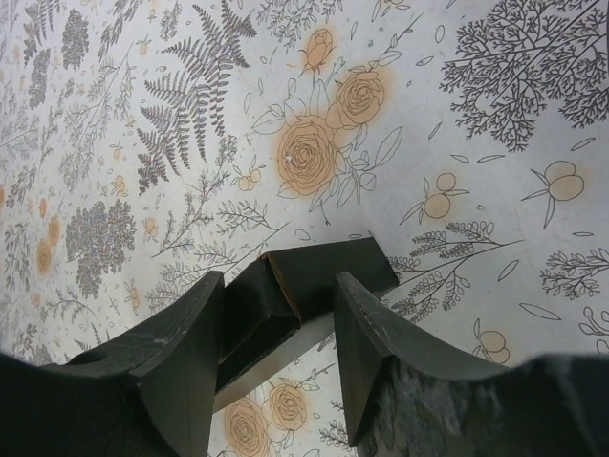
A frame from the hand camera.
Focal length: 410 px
[INFO] farther from camera (pixel (255, 28) vs pixel (569, 370)): Pixel (255, 28)
[INFO] camera range gap pixel (300, 128) over pixel (535, 240): 67mm
[INFO] farther from lens, pixel (43, 110) or pixel (419, 171): Pixel (43, 110)
[INFO] pixel (390, 18) camera depth: 197mm
[INFO] distance from pixel (300, 128) to pixel (535, 240): 127mm
